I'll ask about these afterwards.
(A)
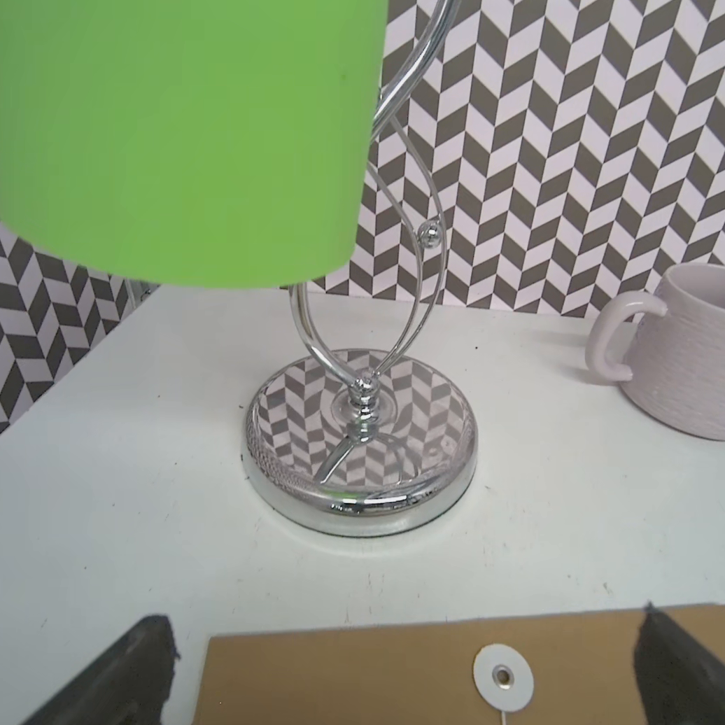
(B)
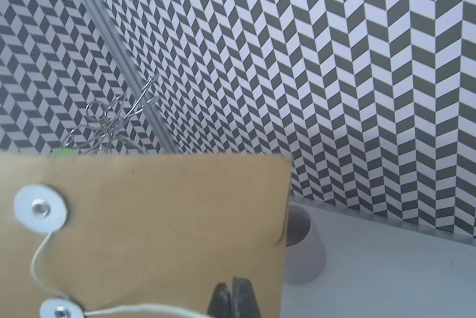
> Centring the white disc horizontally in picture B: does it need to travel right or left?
right
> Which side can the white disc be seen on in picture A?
right
